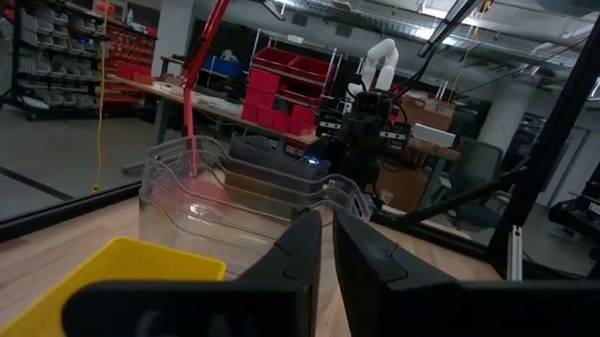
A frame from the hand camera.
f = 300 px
Estimate the gripper-frame move that brings the fingertips to the yellow basket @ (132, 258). In cm, please. Roughly is fine. Format: JSON Use signs: + is right and up and forward. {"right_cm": -18, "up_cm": -13, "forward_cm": 15}
